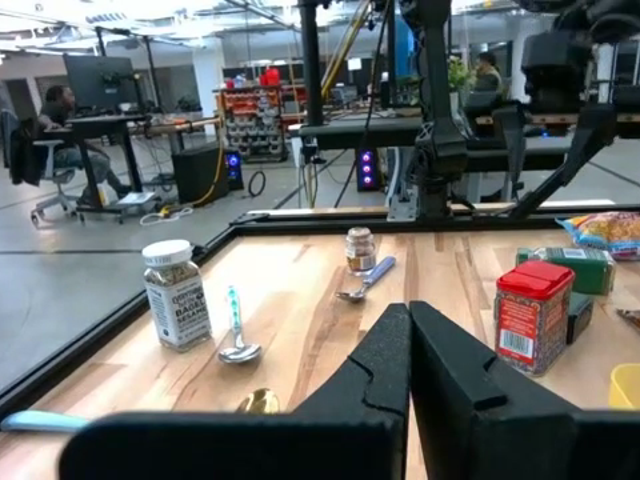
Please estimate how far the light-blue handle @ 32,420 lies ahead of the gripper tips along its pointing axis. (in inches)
about 7.0 in
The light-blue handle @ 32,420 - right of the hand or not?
no
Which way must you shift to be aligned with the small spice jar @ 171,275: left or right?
left
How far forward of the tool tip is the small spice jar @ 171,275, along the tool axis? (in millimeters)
about 291 mm
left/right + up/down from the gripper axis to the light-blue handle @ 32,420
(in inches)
11.0 in left, 7.7 in down
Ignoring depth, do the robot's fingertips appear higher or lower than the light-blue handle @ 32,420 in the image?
higher
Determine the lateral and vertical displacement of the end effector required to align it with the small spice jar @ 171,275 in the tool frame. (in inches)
8.0 in left, 4.7 in down
